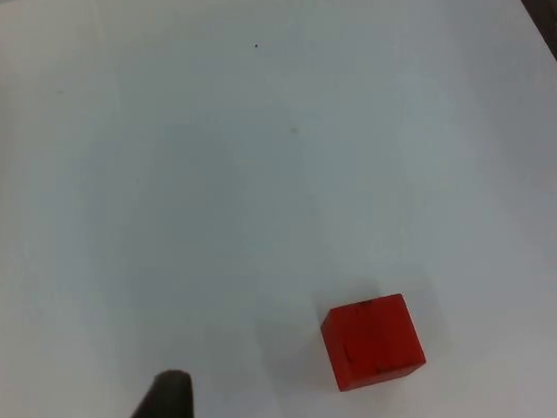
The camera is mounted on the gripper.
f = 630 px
width of the red block in scene	6.5 cm.
camera-to-red block distance	41.4 cm.
